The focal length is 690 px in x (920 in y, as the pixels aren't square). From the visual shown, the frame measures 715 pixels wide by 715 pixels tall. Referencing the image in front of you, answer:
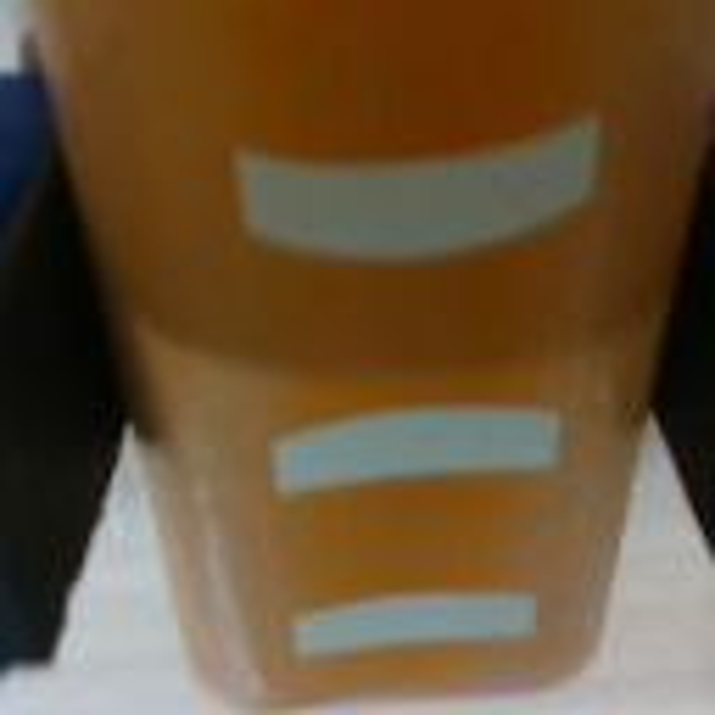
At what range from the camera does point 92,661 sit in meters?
0.100

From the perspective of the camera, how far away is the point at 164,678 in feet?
0.334

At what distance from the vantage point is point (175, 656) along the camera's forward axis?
0.328ft

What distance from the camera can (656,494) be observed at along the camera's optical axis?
8.8cm

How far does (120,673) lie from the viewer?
0.101 metres

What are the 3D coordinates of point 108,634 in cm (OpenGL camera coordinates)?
(-3.5, -2.9, -9.7)

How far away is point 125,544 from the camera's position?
0.089 metres

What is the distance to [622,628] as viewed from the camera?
0.100 m

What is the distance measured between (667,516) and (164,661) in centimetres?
7.1

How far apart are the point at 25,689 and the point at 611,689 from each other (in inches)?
3.45

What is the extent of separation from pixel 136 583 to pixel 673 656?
7.7 cm

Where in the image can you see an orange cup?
(365, 337)

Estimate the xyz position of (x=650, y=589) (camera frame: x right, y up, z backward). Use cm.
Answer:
(4.0, -2.4, -9.6)

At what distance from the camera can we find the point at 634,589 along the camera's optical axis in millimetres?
96
